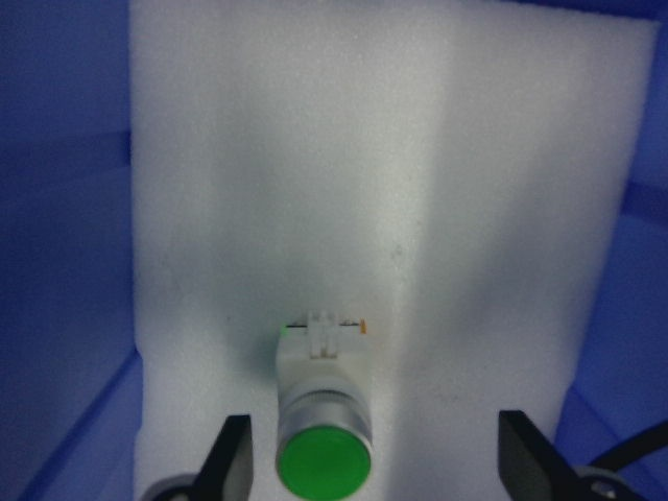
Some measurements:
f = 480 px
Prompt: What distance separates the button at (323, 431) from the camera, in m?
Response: ~0.144m

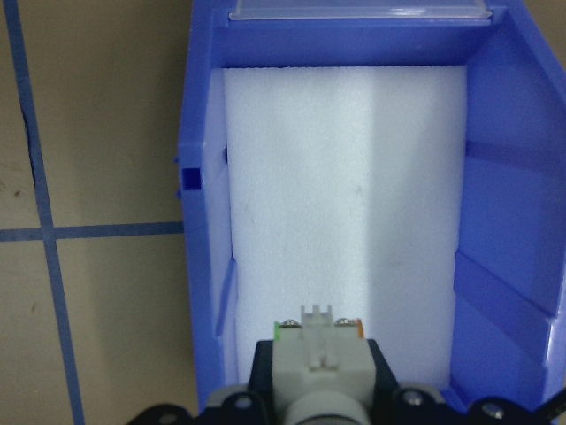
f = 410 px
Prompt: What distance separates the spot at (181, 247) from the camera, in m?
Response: ~0.337m

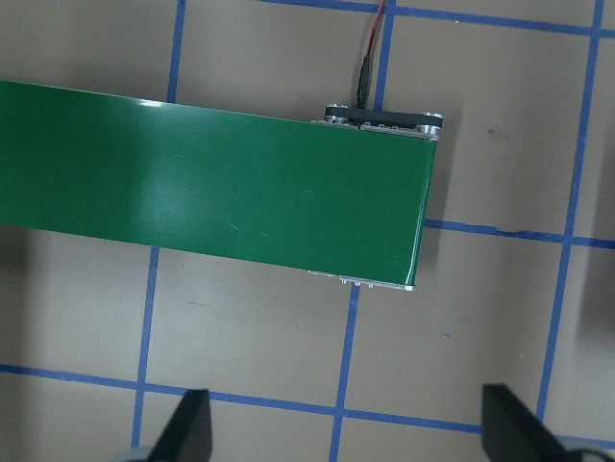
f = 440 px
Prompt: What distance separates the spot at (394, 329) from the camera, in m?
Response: ~0.528m

